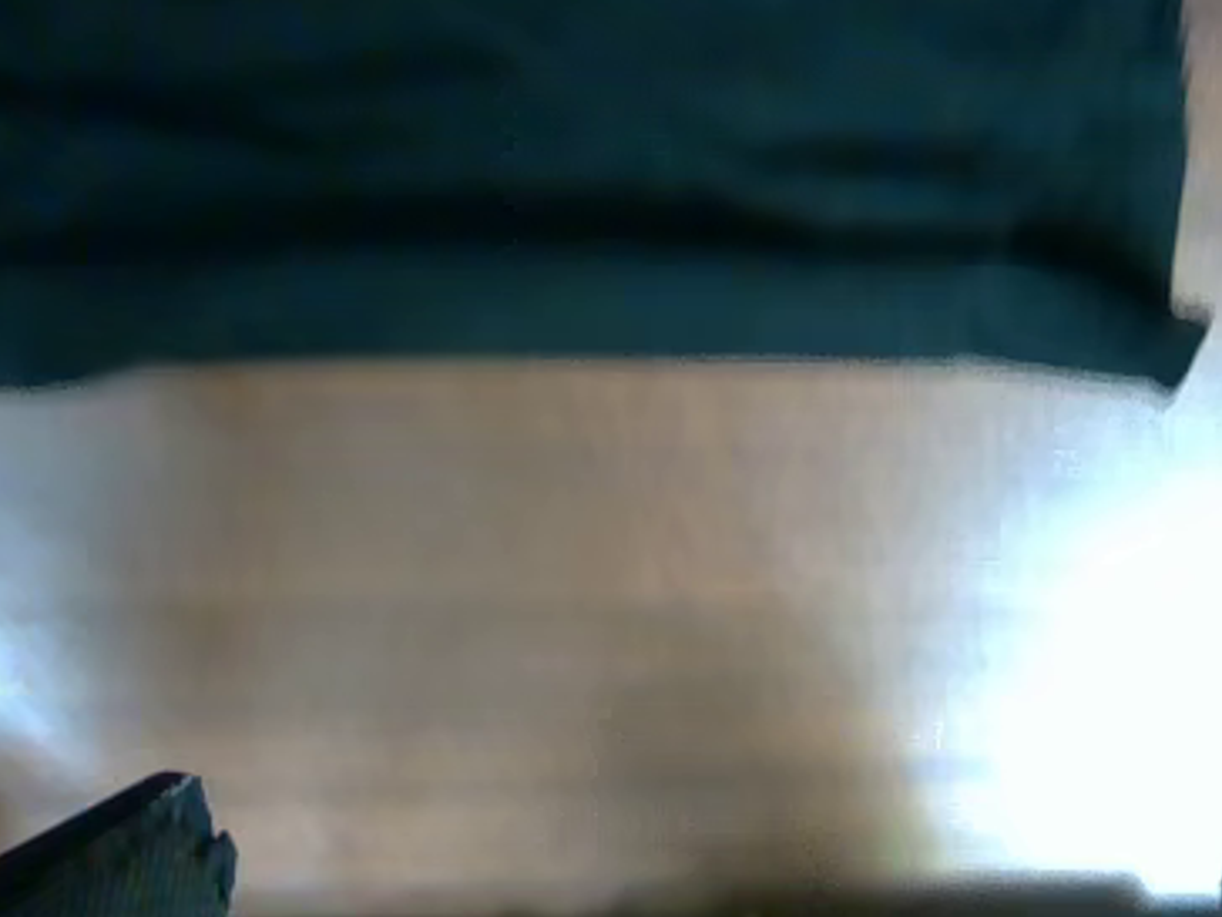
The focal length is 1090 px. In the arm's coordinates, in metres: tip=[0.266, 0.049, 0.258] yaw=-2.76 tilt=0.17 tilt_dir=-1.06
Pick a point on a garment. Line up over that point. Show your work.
Garment: at (132, 99)
Where the gripper would land: (746, 336)
Error right in the image ≈ -0.193 m
Error up in the image ≈ 0.073 m
Image right, in the arm's axes = (cos(yaw), sin(yaw)) = (cos(-2.76), sin(-2.76)) = (-0.928, -0.372)
Image up, in the arm's axes = (-sin(yaw), cos(yaw)) = (0.372, -0.928)
Move = error right × image right + error up × image up = -0.193 × (-0.928, -0.372) + 0.073 × (0.372, -0.928) = (0.206, 0.004) m
New position = tip + move = (0.266, 0.049) + (0.206, 0.004) = (0.472, 0.053) m
Distance to move = √(0.206² + 0.004²) = 0.206 m
Lined up before the move (within 0.02 m)? 0.206 ≥ 0.02, so no
